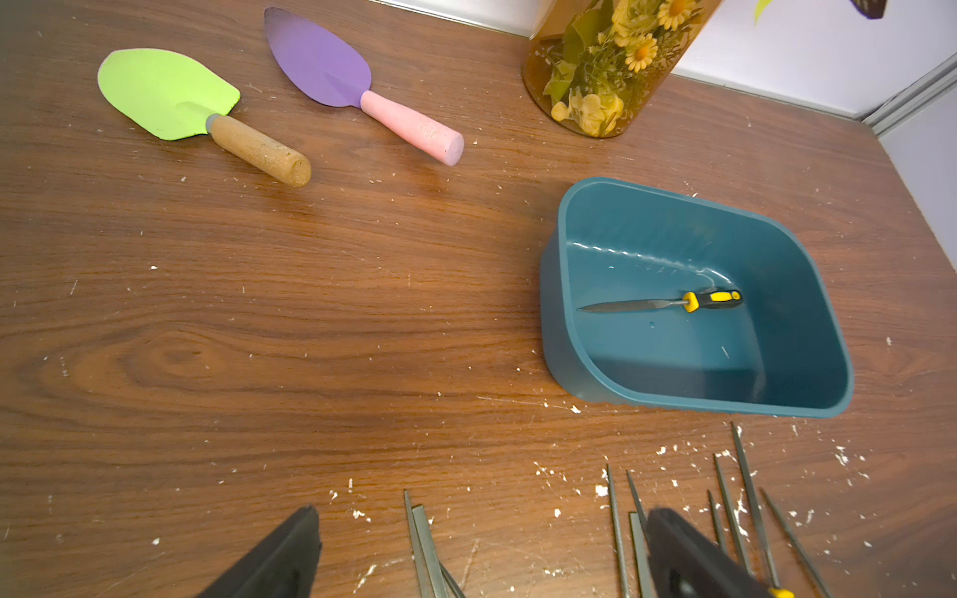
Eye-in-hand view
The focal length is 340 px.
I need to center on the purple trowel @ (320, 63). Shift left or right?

Looks like left.

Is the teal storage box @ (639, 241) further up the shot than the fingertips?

Yes.

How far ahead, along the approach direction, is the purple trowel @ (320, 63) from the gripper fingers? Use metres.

I'd say 0.32m.

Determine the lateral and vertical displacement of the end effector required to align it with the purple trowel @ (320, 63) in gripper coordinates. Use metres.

It's 0.15m to the left and 0.15m up.

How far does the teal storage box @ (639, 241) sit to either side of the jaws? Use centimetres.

Looks like 15cm to the right.

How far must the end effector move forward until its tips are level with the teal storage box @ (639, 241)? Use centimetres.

Looks like 25cm.

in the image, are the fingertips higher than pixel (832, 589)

Yes.

